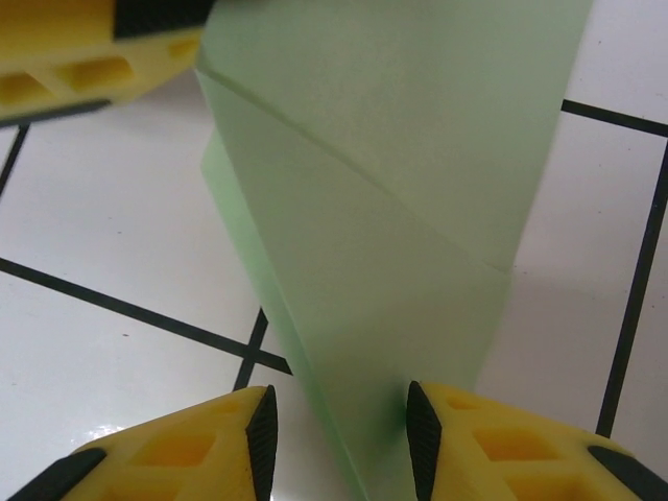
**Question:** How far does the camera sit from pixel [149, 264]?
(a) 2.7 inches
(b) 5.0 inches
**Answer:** b

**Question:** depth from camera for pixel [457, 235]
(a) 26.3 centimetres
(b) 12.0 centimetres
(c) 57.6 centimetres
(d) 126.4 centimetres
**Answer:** b

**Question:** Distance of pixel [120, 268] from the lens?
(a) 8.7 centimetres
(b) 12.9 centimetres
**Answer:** b

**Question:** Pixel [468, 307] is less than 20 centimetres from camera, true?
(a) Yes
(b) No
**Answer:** a

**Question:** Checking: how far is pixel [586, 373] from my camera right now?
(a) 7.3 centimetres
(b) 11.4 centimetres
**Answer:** b

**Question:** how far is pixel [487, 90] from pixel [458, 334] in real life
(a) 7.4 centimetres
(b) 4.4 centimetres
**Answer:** a

